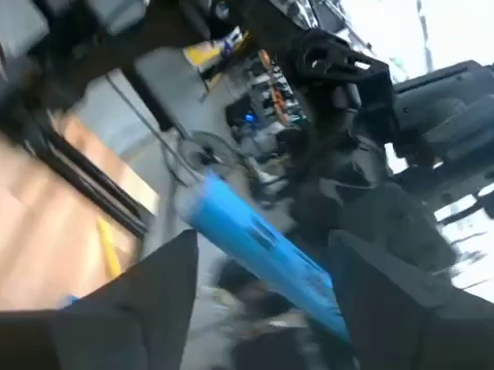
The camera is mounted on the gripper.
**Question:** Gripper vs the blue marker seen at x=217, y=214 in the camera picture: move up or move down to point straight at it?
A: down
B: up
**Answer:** B: up

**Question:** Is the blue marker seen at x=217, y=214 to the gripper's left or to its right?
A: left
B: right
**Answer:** A: left

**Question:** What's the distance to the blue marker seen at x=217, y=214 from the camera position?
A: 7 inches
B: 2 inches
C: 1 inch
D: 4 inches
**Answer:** D: 4 inches

